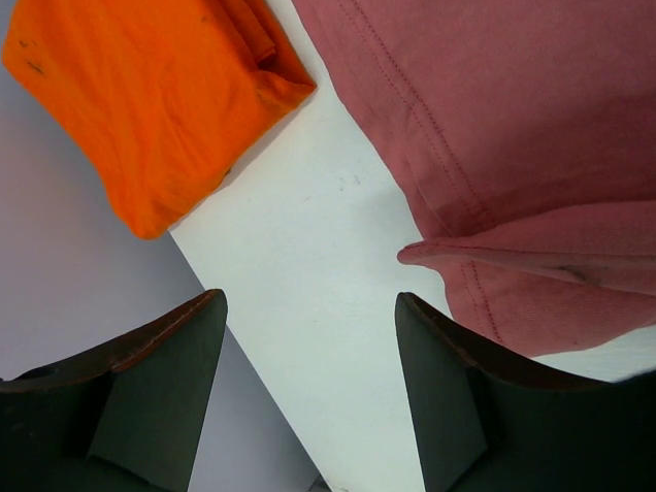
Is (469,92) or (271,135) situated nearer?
(469,92)

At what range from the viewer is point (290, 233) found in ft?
0.901

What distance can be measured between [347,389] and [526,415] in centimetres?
28.4

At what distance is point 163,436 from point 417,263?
0.141 m

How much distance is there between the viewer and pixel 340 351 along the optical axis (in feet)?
0.999

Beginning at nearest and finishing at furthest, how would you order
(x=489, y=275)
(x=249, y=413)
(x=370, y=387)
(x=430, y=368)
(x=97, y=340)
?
(x=430, y=368) → (x=489, y=275) → (x=370, y=387) → (x=97, y=340) → (x=249, y=413)

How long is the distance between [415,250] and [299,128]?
0.310ft

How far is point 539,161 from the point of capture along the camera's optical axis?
0.153 metres

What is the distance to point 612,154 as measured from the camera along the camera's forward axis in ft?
0.454

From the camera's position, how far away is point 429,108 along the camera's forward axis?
17.0 cm

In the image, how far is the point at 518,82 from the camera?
0.146 metres

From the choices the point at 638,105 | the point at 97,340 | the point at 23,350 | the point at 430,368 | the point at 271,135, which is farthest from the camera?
the point at 97,340

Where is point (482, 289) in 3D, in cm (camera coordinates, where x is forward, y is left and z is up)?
(18.2, -7.0, -2.0)

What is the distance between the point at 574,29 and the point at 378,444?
0.316m

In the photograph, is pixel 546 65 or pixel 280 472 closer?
pixel 546 65

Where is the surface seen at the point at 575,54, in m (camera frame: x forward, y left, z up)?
(0.132, -0.081, 0.063)

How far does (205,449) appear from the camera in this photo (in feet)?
1.380

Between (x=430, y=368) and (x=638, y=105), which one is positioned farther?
(x=638, y=105)

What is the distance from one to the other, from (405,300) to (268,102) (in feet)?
0.397

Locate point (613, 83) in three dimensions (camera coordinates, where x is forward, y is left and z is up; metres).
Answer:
(0.130, -0.092, 0.052)

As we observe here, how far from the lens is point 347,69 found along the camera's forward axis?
18.4 cm

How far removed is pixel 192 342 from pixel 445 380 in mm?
69

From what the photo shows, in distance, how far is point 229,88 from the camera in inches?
7.75
